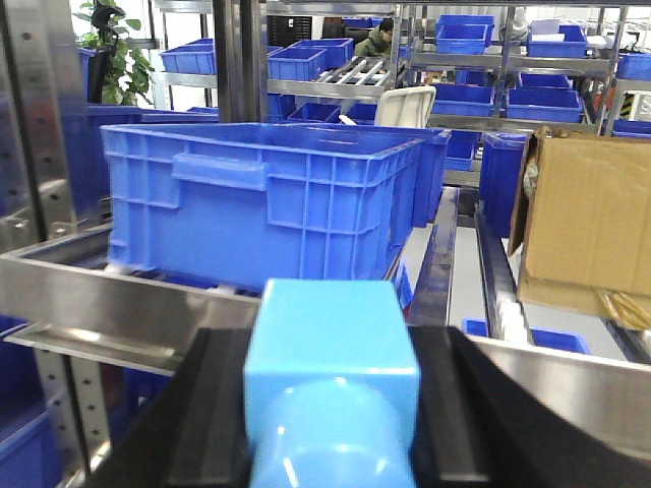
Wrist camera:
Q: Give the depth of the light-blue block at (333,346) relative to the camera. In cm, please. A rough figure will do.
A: approx. 9 cm
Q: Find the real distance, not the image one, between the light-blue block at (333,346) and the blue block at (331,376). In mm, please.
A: approx. 6 mm
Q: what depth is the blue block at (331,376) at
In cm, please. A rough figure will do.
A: approx. 9 cm
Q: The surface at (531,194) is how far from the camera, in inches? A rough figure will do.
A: approx. 22 in
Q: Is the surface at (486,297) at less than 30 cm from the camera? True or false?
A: false
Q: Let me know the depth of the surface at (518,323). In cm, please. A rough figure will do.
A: approx. 57 cm
